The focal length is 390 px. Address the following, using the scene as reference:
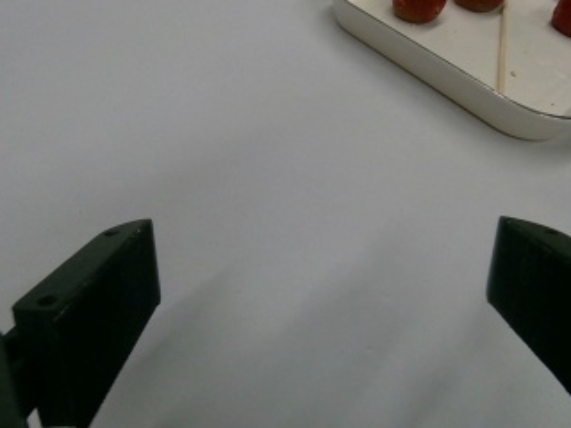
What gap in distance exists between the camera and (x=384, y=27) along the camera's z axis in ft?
0.601

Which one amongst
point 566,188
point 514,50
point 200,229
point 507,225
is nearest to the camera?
point 507,225

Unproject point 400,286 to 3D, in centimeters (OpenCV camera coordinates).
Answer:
(3.8, 2.4, 12.7)

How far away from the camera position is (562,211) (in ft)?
0.495

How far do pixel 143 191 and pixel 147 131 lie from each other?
32 millimetres

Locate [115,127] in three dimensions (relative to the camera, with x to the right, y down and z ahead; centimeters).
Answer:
(-7.0, -3.6, 15.8)

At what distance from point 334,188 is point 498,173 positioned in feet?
0.229

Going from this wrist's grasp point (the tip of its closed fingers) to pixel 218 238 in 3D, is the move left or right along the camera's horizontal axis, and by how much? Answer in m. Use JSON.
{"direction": "left", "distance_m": 0.031}

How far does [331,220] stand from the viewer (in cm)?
14.0

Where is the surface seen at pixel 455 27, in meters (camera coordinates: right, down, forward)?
(0.096, -0.105, 0.217)

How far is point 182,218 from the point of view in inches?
5.34

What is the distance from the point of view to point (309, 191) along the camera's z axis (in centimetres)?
14.7

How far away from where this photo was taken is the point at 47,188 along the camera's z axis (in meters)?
0.139

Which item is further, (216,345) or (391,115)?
(391,115)

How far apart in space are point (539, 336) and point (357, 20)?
16.9cm

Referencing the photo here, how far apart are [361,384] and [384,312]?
23mm

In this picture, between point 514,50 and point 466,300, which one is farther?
point 514,50

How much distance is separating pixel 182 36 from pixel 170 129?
68 mm

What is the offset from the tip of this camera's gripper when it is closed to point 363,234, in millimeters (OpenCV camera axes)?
(19, 0, 24)

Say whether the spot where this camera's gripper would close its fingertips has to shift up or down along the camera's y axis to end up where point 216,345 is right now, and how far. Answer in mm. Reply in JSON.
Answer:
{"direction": "down", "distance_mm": 31}

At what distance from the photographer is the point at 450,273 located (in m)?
0.132

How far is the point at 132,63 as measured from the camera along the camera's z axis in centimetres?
18.2

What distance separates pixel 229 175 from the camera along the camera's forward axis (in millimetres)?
148

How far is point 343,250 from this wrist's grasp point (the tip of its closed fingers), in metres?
0.023

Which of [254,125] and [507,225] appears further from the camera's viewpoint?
[254,125]

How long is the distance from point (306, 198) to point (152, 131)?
0.229 ft

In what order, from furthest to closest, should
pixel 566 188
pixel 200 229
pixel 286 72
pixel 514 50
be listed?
pixel 514 50 > pixel 286 72 > pixel 566 188 > pixel 200 229
